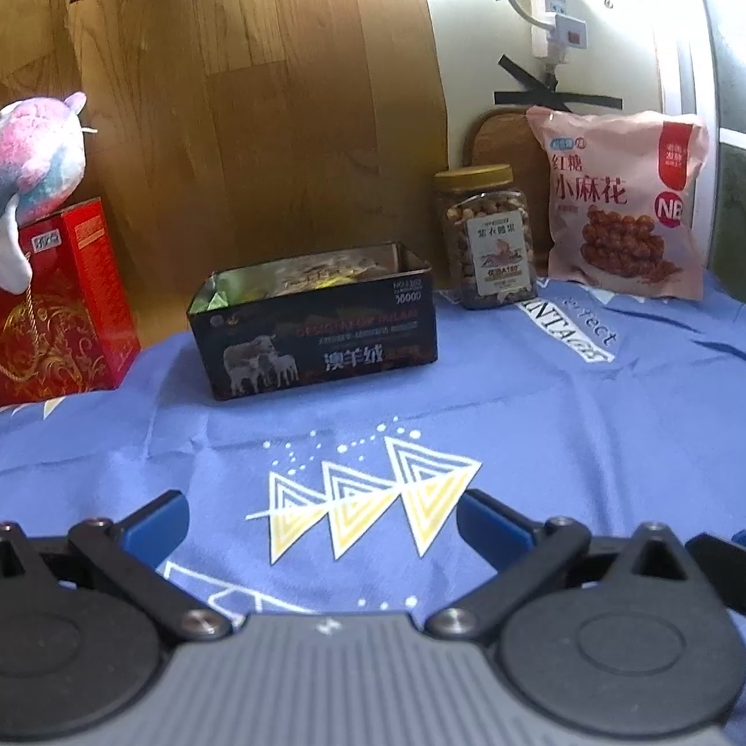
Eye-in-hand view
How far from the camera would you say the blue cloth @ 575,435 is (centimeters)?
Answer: about 25.3cm
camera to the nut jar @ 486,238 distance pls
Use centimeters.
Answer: about 40.5cm
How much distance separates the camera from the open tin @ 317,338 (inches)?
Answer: about 13.5in
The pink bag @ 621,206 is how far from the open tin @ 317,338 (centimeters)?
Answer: about 37.9cm
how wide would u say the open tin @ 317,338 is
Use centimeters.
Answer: about 19.7cm
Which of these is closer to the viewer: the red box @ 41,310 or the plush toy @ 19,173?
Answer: the plush toy
